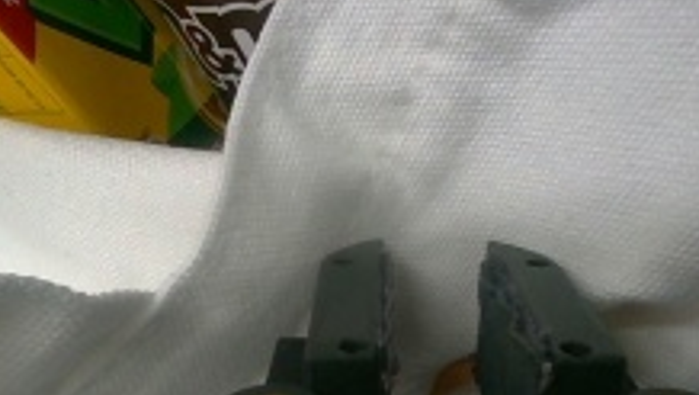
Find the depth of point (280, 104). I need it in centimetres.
10.2

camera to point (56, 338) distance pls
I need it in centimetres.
7.9

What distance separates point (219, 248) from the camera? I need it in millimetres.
90

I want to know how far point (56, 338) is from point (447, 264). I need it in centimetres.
5.6

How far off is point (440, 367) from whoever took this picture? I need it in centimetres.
11.4

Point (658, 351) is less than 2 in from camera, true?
No

